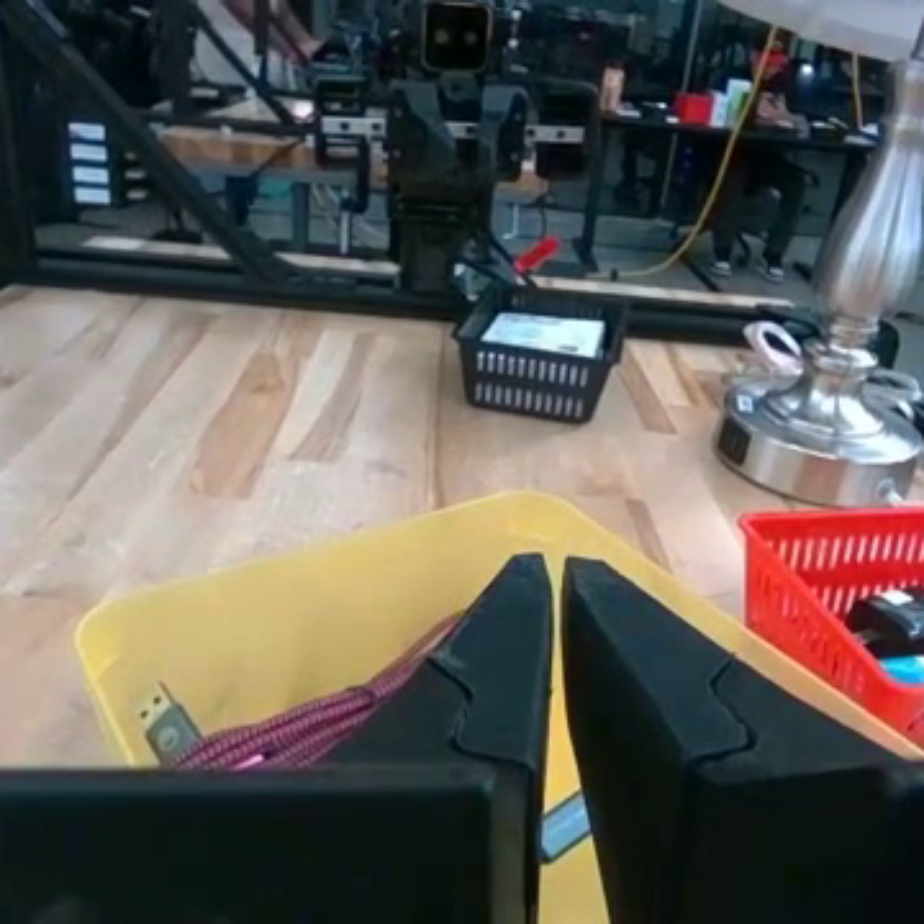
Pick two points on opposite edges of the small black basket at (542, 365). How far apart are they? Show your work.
Actual size: about 11.3 cm
Edge pixels: (455, 329), (609, 371)
Size in pixels = sqrt((609 - 455)^2 + (371 - 329)^2) = 160 px
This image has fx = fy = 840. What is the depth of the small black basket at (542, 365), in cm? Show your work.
Depth = focal length * actual size / size in pixels = 840 * 11.3 / 160 = 59.3 cm
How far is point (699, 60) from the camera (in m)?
3.865
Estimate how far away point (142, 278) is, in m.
0.724
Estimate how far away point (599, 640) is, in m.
0.086
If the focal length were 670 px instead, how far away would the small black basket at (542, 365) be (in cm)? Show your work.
Depth = focal length * actual size / size in pixels = 670 * 11.3 / 160 = 47.3 cm
